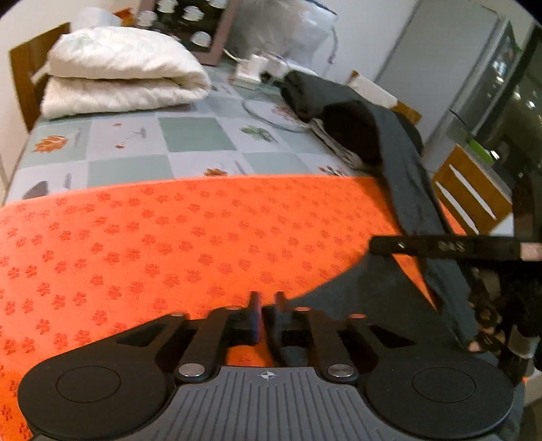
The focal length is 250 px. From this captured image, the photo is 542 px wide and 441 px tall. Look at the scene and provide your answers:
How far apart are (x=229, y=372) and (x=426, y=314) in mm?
252

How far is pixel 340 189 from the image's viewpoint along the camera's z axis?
35.3 cm

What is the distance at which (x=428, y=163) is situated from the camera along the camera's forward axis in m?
1.121

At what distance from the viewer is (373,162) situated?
16.42 inches

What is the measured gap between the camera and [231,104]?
432 millimetres

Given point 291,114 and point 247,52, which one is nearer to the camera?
point 291,114

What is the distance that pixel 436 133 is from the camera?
3.338ft

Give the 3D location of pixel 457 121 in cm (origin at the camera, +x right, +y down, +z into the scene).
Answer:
(98.3, -59.6, 94.7)

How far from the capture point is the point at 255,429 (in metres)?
0.041

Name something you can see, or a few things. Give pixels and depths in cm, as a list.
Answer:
- orange flower-print mat (169, 244): 19.5 cm
- folded white quilt (119, 78): 25.5 cm
- checked tablecloth (196, 136): 31.8 cm
- wooden chair (471, 193): 87.7 cm
- black bar (444, 246): 15.5 cm
- long dark grey garment (407, 190): 36.0 cm

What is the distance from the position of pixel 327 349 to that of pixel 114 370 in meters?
0.063

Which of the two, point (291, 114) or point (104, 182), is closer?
point (104, 182)

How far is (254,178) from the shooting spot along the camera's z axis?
0.292 m

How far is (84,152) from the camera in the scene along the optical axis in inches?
8.83

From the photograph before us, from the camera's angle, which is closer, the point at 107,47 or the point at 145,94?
the point at 107,47

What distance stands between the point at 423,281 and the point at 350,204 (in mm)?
146

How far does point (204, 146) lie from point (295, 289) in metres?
0.216

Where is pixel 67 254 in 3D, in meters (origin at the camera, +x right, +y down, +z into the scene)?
(-0.153, 0.014, 0.150)
